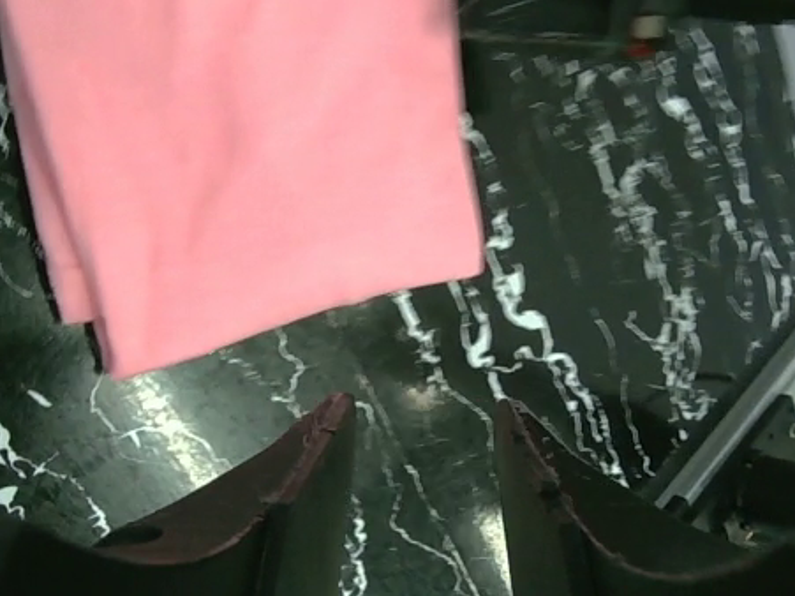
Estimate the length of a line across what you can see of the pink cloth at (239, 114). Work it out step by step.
Real size ≈ 20.8 cm
Opposite edges: (20, 137), (458, 92)
Size in the image = √((458 - 20)² + (137 - 92)²) = 440 px
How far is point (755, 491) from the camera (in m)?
0.57
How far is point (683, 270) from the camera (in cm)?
53.6
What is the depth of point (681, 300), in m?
0.54
